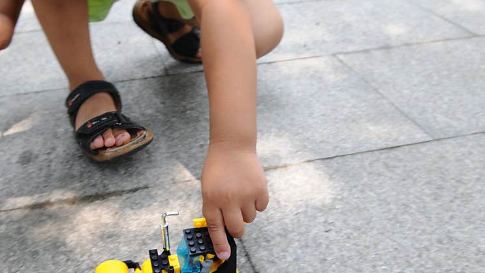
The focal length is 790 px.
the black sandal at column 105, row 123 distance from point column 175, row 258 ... 23.9 centimetres
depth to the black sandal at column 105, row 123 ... 91.8 centimetres
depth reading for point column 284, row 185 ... 88.0 centimetres
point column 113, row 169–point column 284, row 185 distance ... 20.2 centimetres
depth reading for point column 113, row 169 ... 92.7 centimetres
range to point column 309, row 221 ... 82.8 centimetres
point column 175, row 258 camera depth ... 74.5 centimetres
